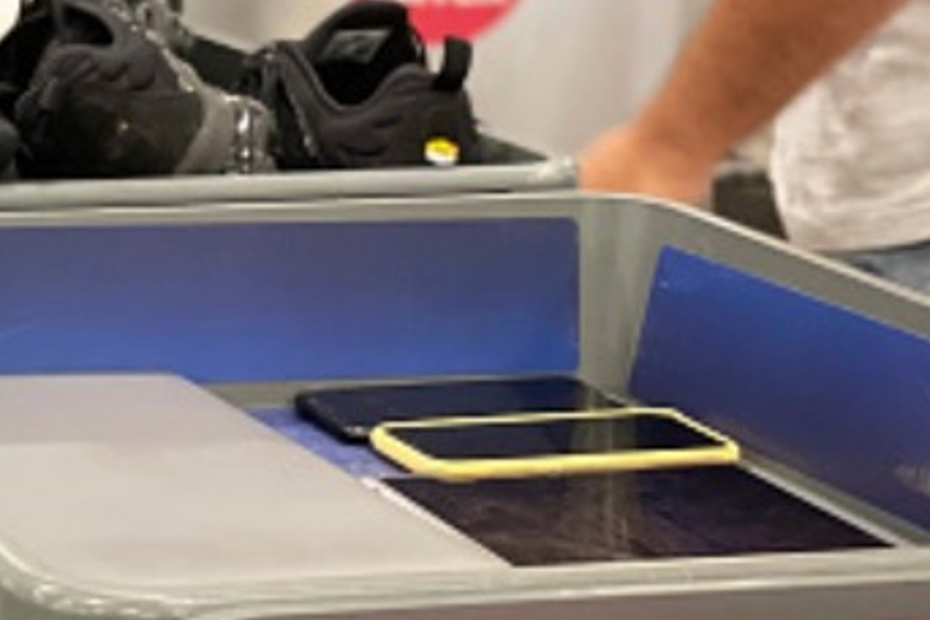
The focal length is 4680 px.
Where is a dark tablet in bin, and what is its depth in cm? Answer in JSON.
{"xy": [632, 515], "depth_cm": 194.2}
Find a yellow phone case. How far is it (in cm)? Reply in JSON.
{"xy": [550, 460], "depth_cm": 199.7}
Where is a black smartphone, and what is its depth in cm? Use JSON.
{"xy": [444, 401], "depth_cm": 210.6}
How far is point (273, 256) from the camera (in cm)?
211.7
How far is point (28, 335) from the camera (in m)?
2.08
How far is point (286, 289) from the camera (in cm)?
212.5
